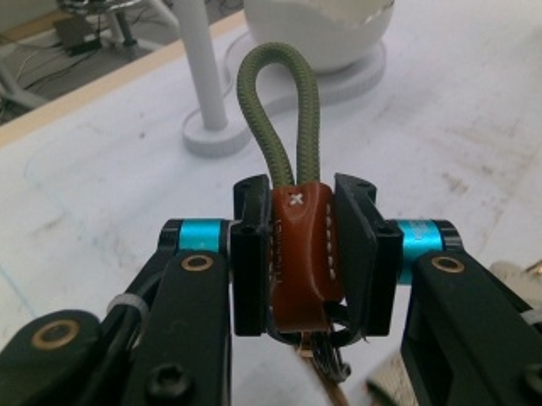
the spot at pixel (378, 195) distance to camera: 10 inches
depth at the spot at pixel (127, 273): 9 inches
the spot at pixel (331, 39) depth value: 12 inches
the spot at pixel (241, 173) range from camera: 11 inches
distance the spot at pixel (204, 296) to the spot at pixel (127, 273): 7 inches
the spot at pixel (266, 41) camera depth: 13 inches
line length the spot at pixel (331, 39) to the spot at pixel (378, 195): 5 inches
